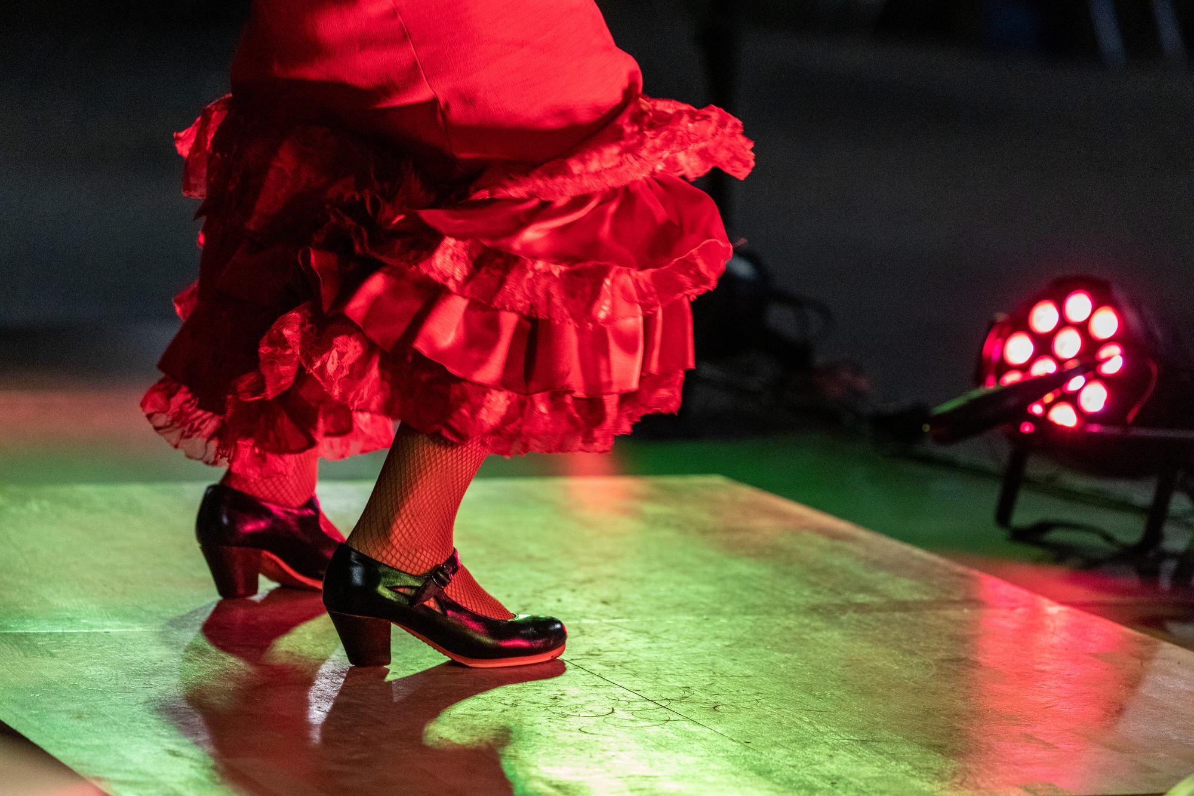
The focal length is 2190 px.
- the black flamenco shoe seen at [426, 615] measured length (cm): 24
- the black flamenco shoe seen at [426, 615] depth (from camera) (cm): 210
